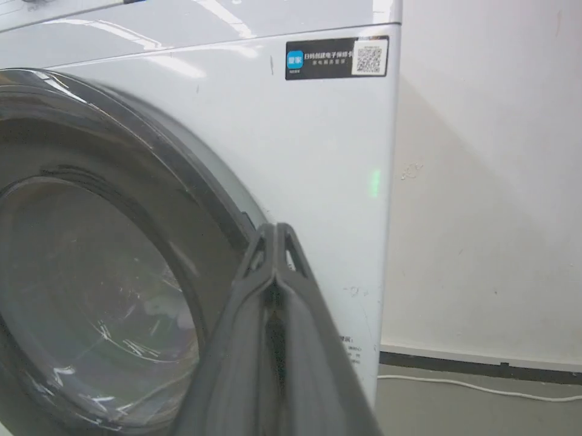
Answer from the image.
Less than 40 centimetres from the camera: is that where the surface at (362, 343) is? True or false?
True
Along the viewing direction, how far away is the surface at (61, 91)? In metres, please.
0.19 metres from the camera.
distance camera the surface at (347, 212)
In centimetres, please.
Roughly 22 centimetres from the viewpoint.
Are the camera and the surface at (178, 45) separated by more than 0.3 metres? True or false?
False
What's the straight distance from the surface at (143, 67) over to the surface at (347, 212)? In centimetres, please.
They're about 19 centimetres apart.
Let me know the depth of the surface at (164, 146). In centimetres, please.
Approximately 19 centimetres.
